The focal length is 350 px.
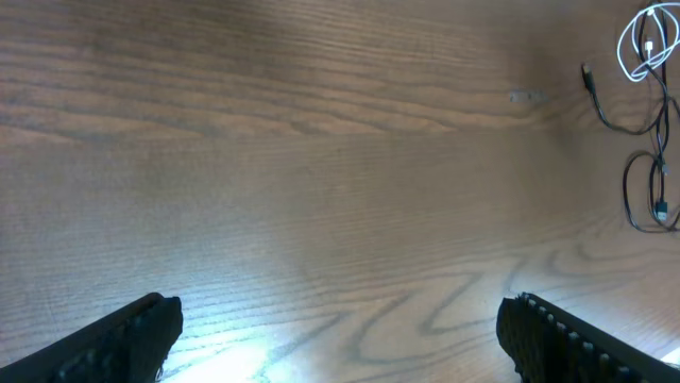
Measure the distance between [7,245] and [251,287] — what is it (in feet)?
0.56

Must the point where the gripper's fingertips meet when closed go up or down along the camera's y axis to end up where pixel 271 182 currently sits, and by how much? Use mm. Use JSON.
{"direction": "up", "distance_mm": 42}

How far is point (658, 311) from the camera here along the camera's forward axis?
2.150 ft

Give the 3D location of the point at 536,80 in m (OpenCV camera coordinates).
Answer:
(0.274, -0.158, 0.485)

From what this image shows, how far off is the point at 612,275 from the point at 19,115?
78.8 cm

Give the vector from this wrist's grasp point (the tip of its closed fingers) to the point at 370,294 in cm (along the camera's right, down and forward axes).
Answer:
(3.0, 7.4, 26.8)

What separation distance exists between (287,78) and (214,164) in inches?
4.11

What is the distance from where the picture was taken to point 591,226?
550 millimetres

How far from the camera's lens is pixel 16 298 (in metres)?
0.23

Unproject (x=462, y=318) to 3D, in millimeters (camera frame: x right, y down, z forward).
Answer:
(148, 156, 424)

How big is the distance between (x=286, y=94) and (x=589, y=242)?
0.53 m

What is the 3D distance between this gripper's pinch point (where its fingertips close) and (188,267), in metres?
0.23

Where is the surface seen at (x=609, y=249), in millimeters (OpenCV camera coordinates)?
(449, 97, 575)

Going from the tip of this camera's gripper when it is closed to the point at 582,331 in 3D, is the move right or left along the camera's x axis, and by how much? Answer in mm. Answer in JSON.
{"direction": "right", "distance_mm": 51}

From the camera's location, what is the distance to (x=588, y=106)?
0.55 meters

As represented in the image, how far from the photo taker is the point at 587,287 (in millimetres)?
547

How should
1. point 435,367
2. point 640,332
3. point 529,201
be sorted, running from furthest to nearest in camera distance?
point 640,332 → point 529,201 → point 435,367

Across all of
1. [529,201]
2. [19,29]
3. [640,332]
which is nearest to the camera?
[19,29]

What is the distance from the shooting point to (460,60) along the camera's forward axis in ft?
1.38

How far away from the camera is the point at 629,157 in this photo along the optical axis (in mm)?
603

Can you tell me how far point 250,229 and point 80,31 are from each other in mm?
195

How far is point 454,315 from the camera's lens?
0.42 m

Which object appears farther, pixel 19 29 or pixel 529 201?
pixel 529 201

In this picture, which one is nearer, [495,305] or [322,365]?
[322,365]

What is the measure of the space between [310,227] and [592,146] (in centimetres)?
49.5

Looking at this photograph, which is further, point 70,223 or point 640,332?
point 640,332

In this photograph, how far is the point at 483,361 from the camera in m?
0.44
